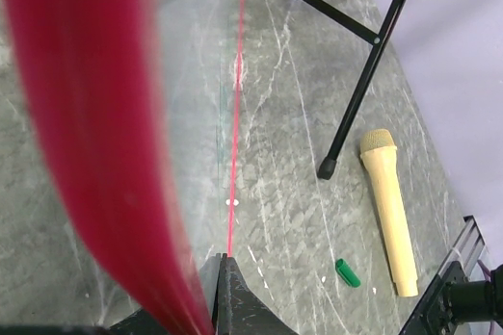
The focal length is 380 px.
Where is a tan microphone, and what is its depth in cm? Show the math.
Pixel: (379, 150)
Endpoints: (375, 130), (402, 296)
Span in pixels = sqrt((402 - 375)^2 + (296 - 130)^2) = 168 px
Physical span ≈ 23.1 cm
Depth = focal length * physical span / span in pixels = 380 * 23.1 / 168 = 52.2 cm
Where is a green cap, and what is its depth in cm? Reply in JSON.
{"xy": [342, 269], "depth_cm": 44.3}
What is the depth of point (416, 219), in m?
0.621
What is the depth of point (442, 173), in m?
0.759
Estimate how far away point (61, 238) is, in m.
0.251
